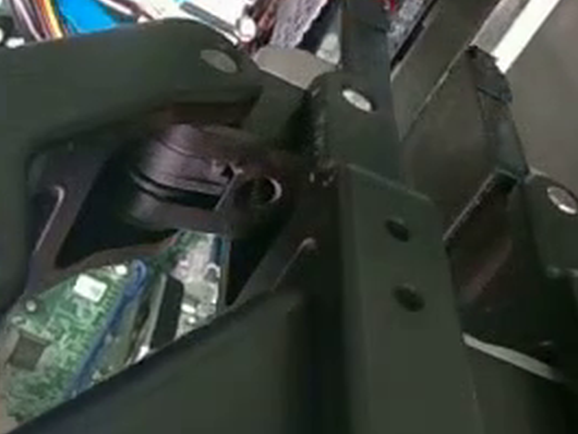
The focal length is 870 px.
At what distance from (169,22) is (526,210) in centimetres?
5.6

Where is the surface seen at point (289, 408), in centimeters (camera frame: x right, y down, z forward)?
(0.0, 1.7, 7.8)

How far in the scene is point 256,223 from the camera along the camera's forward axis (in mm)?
116

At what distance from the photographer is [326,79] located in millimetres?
123

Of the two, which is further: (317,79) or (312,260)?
(317,79)

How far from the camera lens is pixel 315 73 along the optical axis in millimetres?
130

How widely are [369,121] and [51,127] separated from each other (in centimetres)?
4.5

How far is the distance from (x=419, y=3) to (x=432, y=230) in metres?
0.090

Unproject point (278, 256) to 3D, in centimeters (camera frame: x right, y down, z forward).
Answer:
(-0.1, 0.5, 10.8)

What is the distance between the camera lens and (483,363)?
3.69 inches

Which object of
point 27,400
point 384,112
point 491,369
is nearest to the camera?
point 491,369

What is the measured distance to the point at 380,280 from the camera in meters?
0.085

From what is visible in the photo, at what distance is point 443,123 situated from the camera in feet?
0.492

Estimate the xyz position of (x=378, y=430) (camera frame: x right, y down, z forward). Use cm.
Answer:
(0.7, 1.6, 6.9)

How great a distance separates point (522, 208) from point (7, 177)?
0.229 ft

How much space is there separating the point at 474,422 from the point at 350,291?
0.054 ft

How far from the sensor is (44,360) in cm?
45.1

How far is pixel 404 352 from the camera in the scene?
0.078m

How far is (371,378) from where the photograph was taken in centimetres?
7.4

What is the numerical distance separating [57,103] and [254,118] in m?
0.033

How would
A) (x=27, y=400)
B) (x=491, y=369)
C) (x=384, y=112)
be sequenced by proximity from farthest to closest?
(x=27, y=400)
(x=384, y=112)
(x=491, y=369)

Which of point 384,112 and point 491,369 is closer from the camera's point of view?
point 491,369
